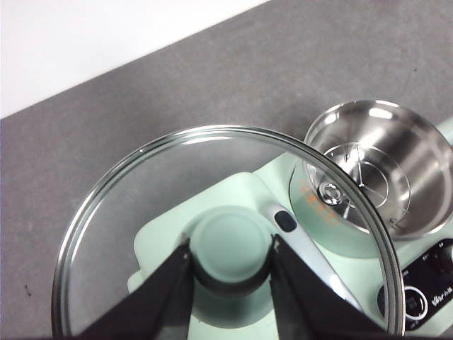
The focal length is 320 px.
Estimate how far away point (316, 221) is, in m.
0.340
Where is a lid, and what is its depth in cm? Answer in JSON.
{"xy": [123, 234], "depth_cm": 43.4}
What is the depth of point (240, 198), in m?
0.364
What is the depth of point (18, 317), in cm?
38.7
